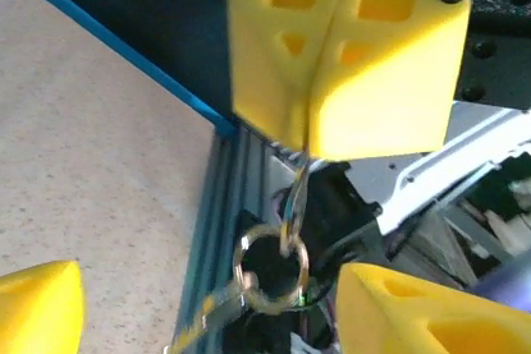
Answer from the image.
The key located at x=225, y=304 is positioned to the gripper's right.
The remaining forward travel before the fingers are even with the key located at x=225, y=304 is 257 millimetres.
